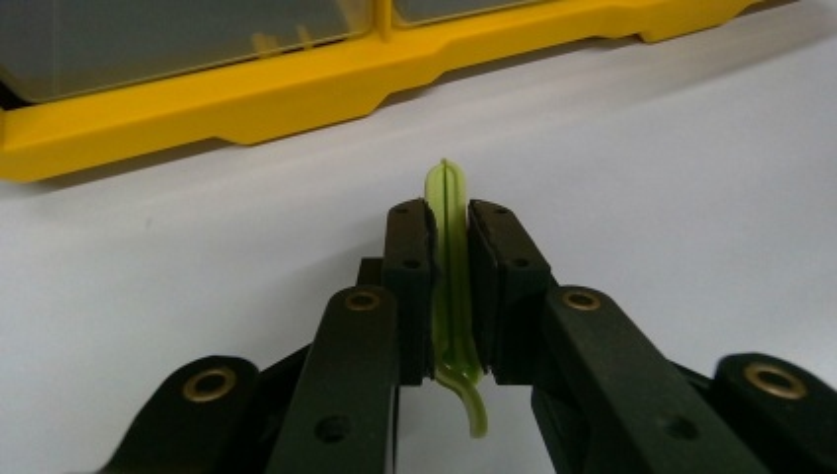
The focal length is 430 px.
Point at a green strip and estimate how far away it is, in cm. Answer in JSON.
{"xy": [456, 366], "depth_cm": 9.8}
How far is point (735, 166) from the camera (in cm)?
17.0
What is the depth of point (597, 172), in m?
0.163
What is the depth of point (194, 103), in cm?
13.3
